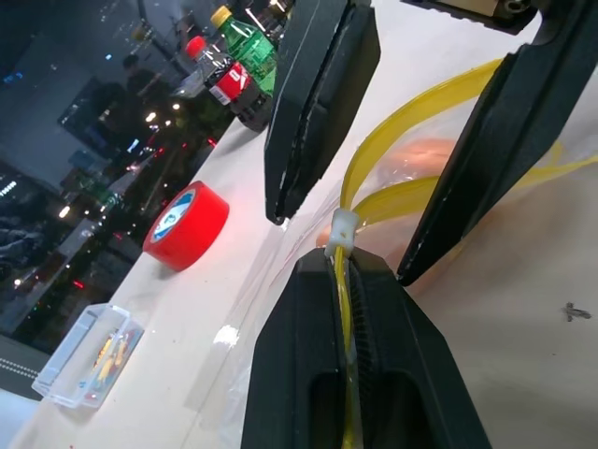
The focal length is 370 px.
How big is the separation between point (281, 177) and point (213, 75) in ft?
1.465

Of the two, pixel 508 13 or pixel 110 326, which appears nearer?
pixel 508 13

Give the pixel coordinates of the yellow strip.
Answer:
(411, 111)

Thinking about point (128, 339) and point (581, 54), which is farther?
point (128, 339)

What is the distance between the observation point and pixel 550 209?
16.0cm

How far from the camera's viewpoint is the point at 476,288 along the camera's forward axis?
16.2 centimetres

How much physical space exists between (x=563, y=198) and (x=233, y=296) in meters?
0.238

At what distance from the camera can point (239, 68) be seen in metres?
0.486

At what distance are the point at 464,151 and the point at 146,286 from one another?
0.477 meters

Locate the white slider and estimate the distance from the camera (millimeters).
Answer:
[343, 228], 87 millimeters

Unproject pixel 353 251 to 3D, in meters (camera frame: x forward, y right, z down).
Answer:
(0.089, 0.013, 0.005)

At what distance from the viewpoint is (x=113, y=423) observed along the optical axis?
0.322 m

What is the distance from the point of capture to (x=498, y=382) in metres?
0.134

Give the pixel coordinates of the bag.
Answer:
[392, 172]

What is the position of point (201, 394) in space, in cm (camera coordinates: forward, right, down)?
(25.6, -6.7, 11.4)

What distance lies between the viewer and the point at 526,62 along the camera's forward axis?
0.080 metres

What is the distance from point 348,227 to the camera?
0.287ft

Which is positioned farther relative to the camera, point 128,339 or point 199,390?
point 128,339

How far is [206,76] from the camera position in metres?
0.488
